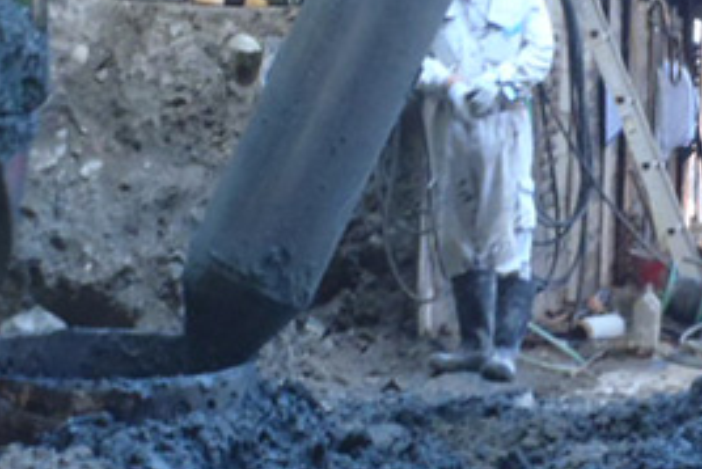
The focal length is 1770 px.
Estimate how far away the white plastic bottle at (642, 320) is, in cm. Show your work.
Edges: (651, 284), (639, 355)
Real size ≈ 30.4 cm
Apparent size = √((651 - 639)² + (355 - 284)²) = 72 px
Depth = focal length · real size / apparent size = 1770 · 30.4 / 72 = 747.3 cm
